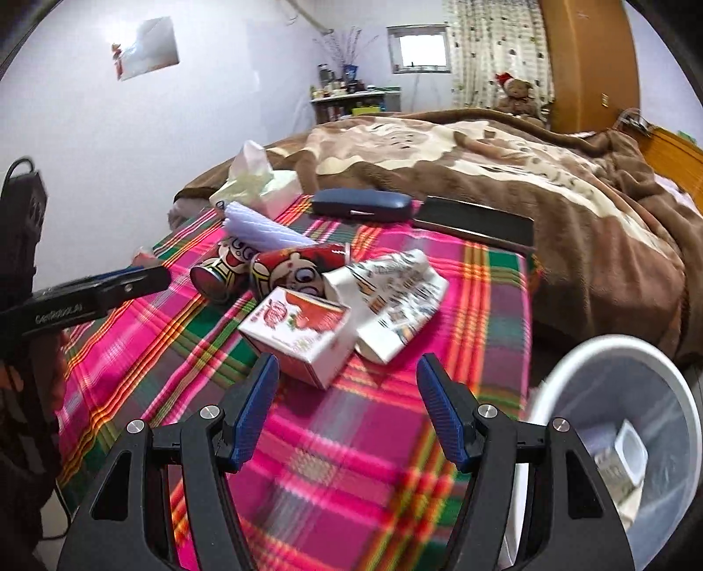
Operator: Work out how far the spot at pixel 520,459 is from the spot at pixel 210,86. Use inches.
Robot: 75.9 inches
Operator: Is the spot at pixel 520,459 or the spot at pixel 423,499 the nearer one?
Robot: The spot at pixel 520,459
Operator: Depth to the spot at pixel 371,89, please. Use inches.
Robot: 79.8 inches
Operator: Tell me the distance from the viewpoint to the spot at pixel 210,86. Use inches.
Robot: 45.5 inches
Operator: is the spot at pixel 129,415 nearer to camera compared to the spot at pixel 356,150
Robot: Yes
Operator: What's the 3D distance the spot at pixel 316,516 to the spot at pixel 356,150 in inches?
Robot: 37.2 inches
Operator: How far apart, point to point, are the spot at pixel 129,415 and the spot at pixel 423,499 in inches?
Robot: 9.6 inches
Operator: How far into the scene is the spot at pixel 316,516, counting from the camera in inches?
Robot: 4.4 inches
